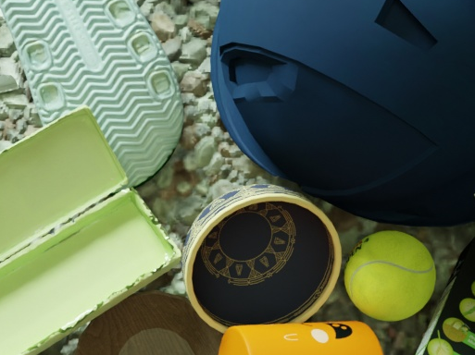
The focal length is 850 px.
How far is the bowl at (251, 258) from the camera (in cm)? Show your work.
Endpoints: (182, 259), (341, 259)
Physical size ≈ 11.5 cm
Size in pixels = 341 − 182 = 159 px
Depth = focal length × physical size ÷ size in pixels = 850 × 11.5 ÷ 159 = 61.5 cm
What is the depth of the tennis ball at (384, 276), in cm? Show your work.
Endpoints: (343, 276), (436, 276)
Physical size ≈ 6.6 cm
Size in pixels = 436 − 343 = 93 px
Depth = focal length × physical size ÷ size in pixels = 850 × 6.6 ÷ 93 = 60.3 cm
